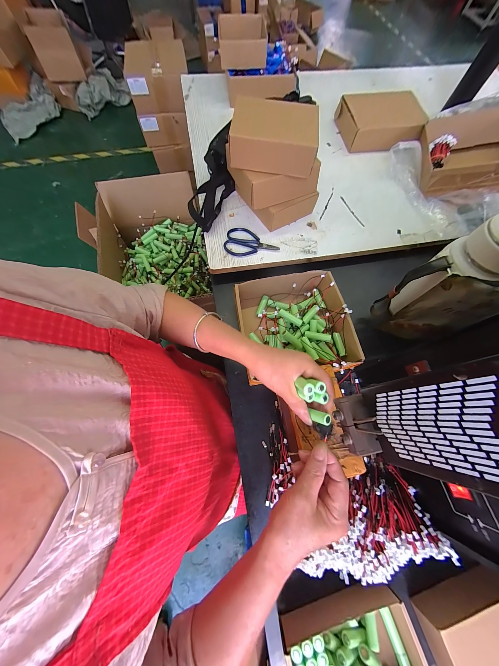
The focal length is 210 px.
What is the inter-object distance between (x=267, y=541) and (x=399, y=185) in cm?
81.5

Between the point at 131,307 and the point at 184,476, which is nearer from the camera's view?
the point at 184,476

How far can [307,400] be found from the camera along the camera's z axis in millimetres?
264

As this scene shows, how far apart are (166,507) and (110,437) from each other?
0.295ft

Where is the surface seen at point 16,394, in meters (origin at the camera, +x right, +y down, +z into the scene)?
(-0.155, 0.041, 0.142)

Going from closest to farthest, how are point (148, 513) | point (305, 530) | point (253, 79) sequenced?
1. point (148, 513)
2. point (305, 530)
3. point (253, 79)

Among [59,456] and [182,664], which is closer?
[59,456]

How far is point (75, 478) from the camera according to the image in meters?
0.147

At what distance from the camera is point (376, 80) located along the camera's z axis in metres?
0.781

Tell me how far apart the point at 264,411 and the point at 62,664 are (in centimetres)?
31.6

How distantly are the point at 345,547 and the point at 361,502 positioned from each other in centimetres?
6.2

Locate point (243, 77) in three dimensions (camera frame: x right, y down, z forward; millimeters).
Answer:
(-17, -759, 635)

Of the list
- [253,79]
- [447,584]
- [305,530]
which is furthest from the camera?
[253,79]

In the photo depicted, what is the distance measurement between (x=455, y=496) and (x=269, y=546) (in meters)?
0.229

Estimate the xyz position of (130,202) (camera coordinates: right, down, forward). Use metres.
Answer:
(-0.383, -0.421, 0.689)

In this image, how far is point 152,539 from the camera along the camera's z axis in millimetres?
182

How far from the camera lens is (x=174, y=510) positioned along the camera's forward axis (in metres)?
0.206

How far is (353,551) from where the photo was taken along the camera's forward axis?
0.933 ft

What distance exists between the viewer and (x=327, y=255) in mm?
500

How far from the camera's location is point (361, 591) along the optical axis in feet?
0.992

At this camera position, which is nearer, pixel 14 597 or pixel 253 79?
pixel 14 597

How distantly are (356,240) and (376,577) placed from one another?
1.971ft

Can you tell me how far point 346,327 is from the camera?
41.1 centimetres
